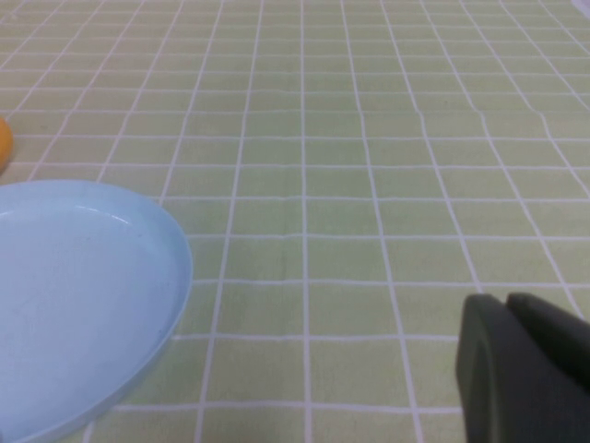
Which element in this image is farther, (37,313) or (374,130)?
(374,130)

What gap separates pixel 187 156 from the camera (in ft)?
1.298

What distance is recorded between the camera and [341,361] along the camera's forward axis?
0.877ft

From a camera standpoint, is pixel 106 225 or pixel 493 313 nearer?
pixel 493 313

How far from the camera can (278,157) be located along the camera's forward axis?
0.398 meters

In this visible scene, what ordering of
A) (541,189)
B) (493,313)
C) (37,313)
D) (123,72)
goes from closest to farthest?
(493,313) → (37,313) → (541,189) → (123,72)

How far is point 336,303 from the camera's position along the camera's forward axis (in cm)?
29.5

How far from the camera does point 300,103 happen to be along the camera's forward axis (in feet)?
1.508

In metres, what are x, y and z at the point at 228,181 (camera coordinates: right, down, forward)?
(-0.040, -0.031, 0.374)

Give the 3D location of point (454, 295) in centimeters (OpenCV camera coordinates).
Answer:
(9.1, 3.7, 30.2)

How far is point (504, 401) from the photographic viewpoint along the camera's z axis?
0.075 meters

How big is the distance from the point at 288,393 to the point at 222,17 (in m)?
0.460

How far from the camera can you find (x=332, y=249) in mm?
326

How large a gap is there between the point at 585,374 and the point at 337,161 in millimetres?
320

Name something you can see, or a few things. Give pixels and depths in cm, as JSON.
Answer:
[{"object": "blue plate", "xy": [75, 295], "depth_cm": 29.2}]

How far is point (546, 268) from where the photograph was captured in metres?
0.322

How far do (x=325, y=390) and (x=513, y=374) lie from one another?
181mm

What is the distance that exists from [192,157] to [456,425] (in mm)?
248
